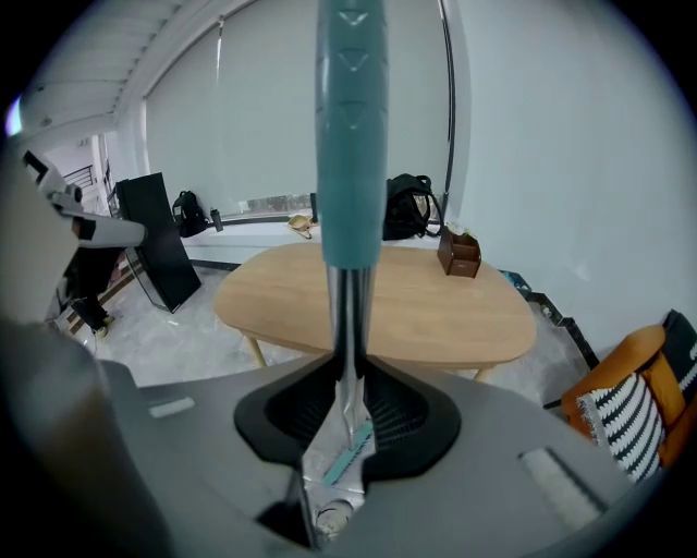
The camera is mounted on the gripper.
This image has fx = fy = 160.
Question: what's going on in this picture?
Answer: a gripper is holding something with a teal handle up close to the camera, in a bright room with a wooden table, some bags by the window and an orange seat off to the right.

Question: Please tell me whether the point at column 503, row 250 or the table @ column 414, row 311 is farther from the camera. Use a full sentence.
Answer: Comparing the point at column 503, row 250 with the table @ column 414, row 311, the object at greater depth is the point at column 503, row 250.

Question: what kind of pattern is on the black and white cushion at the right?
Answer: zigzag stripes

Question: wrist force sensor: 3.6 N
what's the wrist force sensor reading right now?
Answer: 3.6 N

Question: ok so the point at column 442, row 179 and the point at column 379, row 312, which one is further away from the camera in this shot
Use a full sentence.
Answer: Out of the point at column 442, row 179 and the point at column 379, row 312, the one further from the camera is the point at column 442, row 179.

